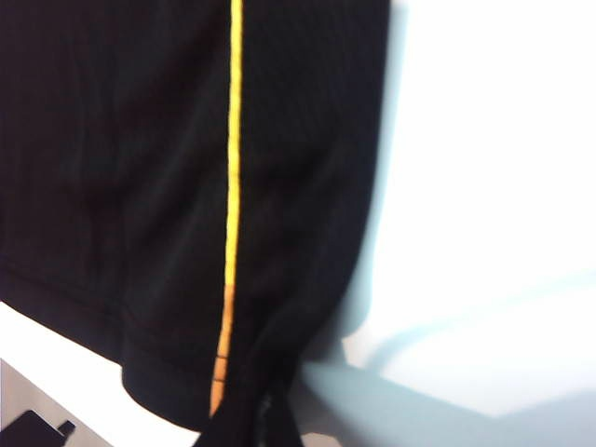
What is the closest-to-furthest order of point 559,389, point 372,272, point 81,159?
point 559,389 < point 372,272 < point 81,159

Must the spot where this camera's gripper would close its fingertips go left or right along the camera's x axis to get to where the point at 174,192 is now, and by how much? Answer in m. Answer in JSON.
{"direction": "left", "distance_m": 0.032}

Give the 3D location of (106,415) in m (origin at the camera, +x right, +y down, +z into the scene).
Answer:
(-0.083, 0.082, 0.180)

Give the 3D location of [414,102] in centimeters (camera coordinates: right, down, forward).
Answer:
(2.4, -2.6, 9.3)

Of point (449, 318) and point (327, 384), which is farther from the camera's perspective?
point (327, 384)

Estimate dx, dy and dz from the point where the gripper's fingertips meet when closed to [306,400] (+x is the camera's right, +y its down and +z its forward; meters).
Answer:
(0.010, 0.014, 0.026)

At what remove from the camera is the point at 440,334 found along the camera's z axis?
9.6 centimetres

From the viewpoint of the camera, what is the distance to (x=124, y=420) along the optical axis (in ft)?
0.567

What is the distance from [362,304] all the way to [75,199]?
0.126 meters

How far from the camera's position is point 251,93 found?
10.9 cm

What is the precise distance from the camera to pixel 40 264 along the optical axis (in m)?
0.195

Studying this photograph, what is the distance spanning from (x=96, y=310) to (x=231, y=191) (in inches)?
3.84

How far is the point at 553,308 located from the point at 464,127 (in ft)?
0.131

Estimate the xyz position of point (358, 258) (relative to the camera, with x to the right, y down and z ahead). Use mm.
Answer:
(14, 9, 106)

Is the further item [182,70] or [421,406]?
[182,70]

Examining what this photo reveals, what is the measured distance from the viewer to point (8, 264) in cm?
21.0

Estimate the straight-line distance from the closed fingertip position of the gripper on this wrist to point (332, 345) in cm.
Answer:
2.5

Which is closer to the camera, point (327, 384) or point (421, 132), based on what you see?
point (421, 132)

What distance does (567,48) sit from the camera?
0.076 meters

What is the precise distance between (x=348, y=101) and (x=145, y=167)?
7.9 centimetres

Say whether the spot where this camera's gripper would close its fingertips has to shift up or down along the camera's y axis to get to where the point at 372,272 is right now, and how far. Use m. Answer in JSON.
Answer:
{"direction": "up", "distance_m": 0.025}

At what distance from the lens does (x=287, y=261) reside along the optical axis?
0.112m

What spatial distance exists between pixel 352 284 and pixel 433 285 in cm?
2.1

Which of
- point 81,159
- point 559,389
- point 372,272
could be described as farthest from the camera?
point 81,159

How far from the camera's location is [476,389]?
0.093 m

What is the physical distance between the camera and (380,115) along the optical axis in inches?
3.86

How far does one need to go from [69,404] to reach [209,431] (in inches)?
6.13
